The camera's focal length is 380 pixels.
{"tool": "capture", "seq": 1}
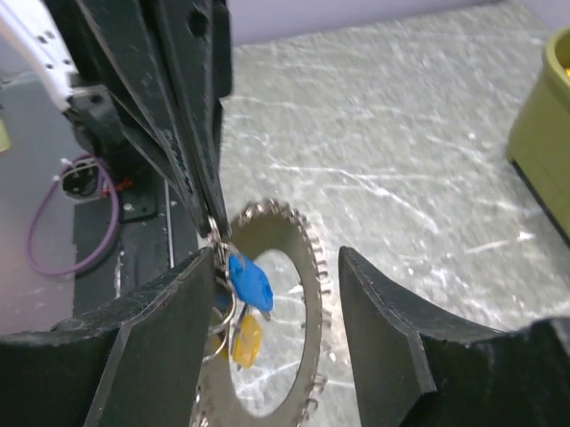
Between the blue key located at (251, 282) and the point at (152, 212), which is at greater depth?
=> the point at (152, 212)
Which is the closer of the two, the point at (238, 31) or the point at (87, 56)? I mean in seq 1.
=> the point at (87, 56)
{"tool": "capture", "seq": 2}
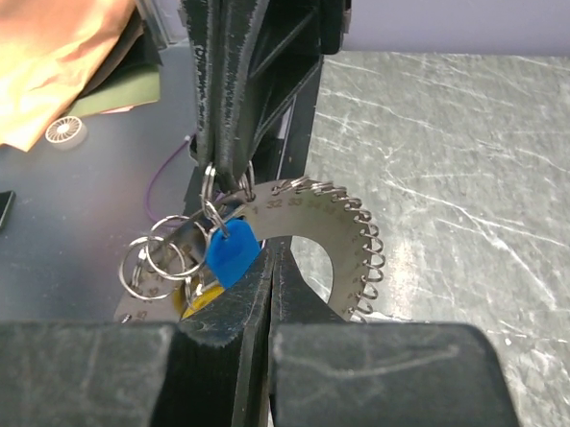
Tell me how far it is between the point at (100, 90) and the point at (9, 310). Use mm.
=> about 417 mm
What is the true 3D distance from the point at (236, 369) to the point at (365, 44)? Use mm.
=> about 777 mm
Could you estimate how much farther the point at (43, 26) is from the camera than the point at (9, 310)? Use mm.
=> about 247 mm
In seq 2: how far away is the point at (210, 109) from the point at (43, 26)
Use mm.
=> about 819 mm
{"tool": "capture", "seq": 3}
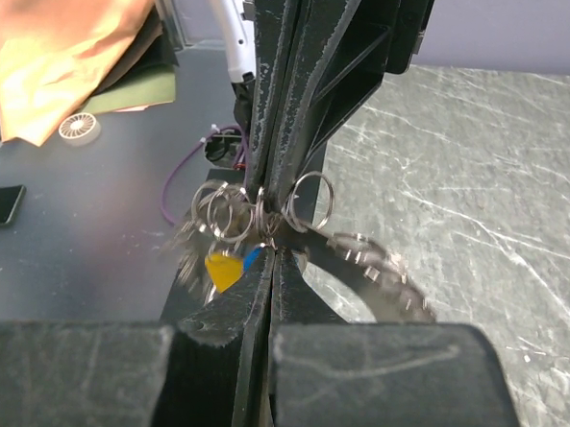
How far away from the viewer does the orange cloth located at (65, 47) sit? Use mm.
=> about 692 mm
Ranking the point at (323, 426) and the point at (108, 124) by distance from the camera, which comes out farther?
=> the point at (108, 124)
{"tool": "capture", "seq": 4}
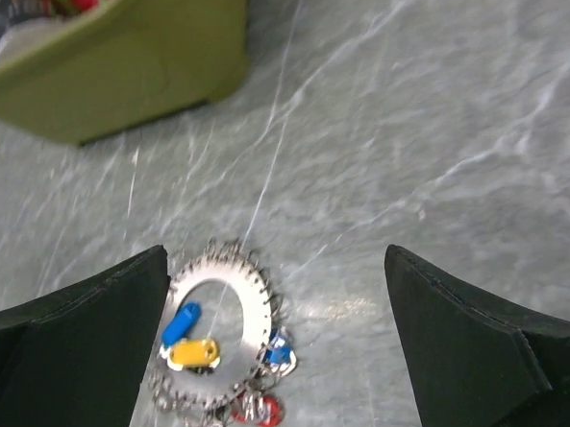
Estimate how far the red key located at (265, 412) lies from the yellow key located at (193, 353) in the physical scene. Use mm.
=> about 86 mm
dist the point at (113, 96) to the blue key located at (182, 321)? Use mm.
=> about 262 mm
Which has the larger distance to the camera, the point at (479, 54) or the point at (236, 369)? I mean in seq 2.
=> the point at (479, 54)
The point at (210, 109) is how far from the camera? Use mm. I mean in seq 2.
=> about 125 mm
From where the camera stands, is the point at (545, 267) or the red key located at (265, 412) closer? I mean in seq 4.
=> the point at (545, 267)
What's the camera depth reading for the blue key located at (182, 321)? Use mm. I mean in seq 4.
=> about 363 mm
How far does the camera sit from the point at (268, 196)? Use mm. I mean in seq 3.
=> about 127 mm
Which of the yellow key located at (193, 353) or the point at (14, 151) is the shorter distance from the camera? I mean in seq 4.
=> the yellow key located at (193, 353)
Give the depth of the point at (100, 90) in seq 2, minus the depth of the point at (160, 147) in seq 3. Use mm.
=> 93 mm
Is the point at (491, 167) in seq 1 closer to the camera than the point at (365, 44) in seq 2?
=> yes
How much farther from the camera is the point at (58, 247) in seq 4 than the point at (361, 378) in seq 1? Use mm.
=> 402 mm
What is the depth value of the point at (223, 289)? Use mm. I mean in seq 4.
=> about 365 mm
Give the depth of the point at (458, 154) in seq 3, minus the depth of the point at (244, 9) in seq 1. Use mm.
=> -130 mm
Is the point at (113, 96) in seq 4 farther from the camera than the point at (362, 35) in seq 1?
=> no
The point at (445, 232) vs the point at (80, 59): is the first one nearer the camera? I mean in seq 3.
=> yes
